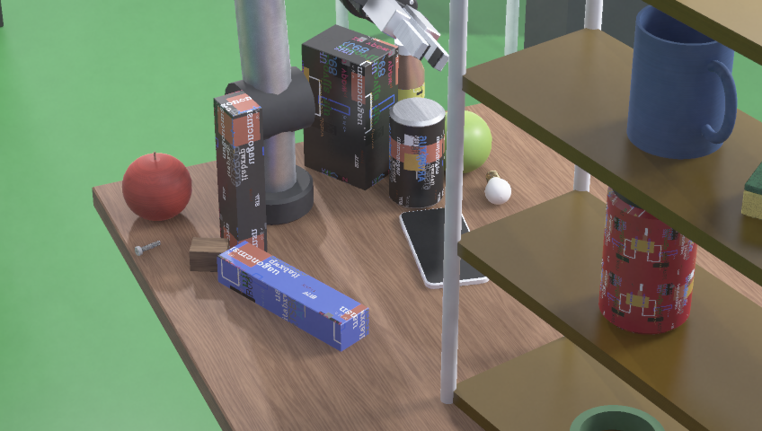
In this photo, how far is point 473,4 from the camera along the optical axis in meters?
4.470

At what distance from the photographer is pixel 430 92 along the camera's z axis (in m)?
4.111

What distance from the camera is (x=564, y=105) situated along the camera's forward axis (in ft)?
5.627

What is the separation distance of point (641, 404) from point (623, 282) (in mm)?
277

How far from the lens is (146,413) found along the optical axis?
3180 mm

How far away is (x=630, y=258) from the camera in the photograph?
168.9 cm

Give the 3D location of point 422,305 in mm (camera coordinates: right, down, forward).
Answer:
(47, 101, 2118)

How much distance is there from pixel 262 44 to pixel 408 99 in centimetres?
20.7

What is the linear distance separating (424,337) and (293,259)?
8.36 inches

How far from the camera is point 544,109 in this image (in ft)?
5.604

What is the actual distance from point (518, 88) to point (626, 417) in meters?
0.376

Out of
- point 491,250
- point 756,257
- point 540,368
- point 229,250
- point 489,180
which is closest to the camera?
point 756,257

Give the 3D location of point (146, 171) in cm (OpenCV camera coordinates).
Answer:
(-27.4, -5.1, 222.0)

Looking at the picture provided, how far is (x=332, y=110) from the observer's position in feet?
7.528

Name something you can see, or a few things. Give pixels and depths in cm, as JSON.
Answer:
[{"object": "bulb", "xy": [497, 189], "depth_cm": 227.5}, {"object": "mug", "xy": [679, 89], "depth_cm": 160.0}]

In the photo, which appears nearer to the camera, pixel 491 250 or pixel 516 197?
pixel 491 250

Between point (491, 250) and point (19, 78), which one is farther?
point (19, 78)

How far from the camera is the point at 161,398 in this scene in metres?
3.214
